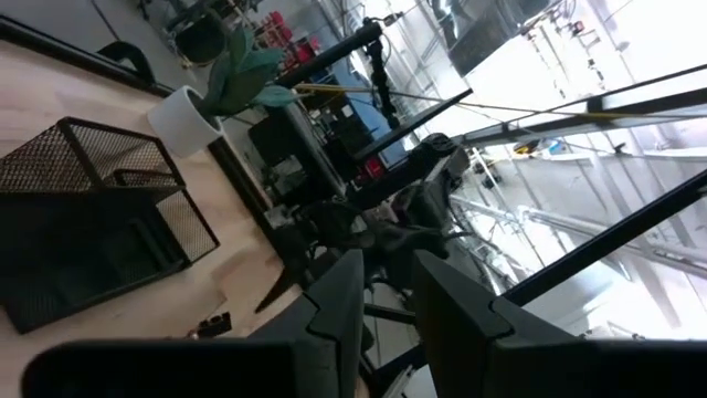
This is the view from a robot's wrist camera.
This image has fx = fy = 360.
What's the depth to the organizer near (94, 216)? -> 28.1cm
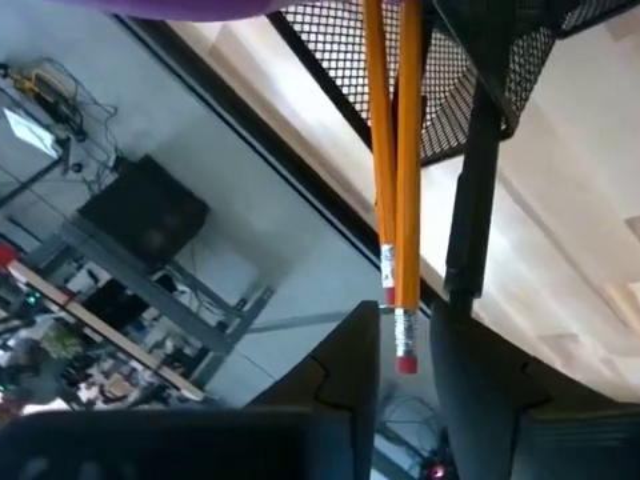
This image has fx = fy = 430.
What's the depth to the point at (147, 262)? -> 263.4cm
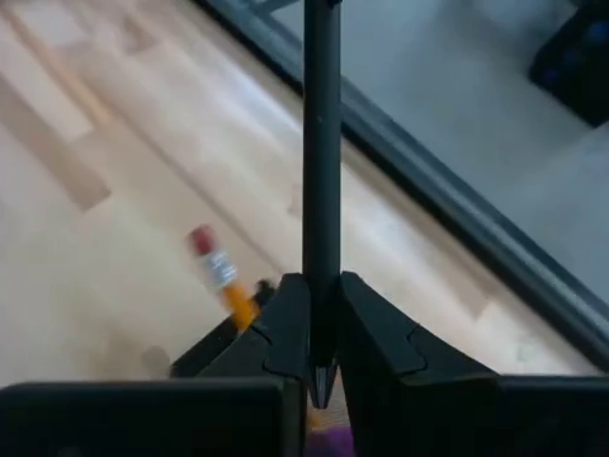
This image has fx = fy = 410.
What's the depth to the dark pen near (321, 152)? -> 10.8cm
